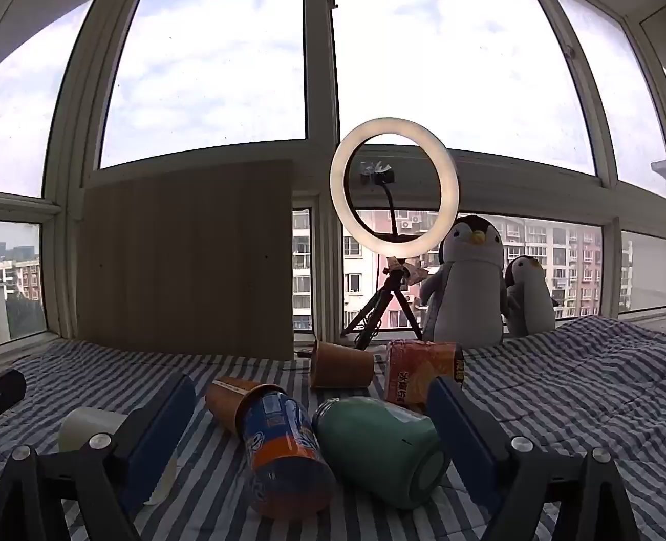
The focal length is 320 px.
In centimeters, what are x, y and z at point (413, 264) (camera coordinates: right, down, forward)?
(15.8, -1.3, 61.0)

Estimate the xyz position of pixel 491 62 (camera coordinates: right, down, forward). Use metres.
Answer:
(0.482, -0.624, 0.703)

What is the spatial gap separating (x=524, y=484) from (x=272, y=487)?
181 mm

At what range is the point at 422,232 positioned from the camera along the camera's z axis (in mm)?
557

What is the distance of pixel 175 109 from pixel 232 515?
0.843m

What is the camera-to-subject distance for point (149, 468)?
62mm

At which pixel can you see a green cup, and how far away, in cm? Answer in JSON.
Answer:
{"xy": [380, 451], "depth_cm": 19.9}

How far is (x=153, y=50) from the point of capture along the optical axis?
0.650m

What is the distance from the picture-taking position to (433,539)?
0.151 metres

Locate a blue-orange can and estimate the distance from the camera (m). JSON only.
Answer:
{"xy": [282, 456], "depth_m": 0.183}

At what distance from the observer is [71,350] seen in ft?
1.626

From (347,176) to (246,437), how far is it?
0.501 m

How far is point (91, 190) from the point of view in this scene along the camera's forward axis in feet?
2.012

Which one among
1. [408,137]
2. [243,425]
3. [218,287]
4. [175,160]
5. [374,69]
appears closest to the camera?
[243,425]

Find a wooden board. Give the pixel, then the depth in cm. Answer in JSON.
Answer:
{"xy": [188, 256], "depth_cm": 60.0}

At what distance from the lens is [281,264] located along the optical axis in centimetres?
60.3

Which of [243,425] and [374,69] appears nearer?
[243,425]

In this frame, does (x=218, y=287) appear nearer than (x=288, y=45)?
Yes

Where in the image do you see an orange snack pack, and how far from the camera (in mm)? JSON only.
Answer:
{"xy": [423, 371], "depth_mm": 353}

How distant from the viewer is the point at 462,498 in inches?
7.55

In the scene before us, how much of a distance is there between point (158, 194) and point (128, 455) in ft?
2.250

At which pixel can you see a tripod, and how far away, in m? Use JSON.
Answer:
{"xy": [386, 296], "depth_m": 0.598}

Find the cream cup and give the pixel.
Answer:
[90,428]
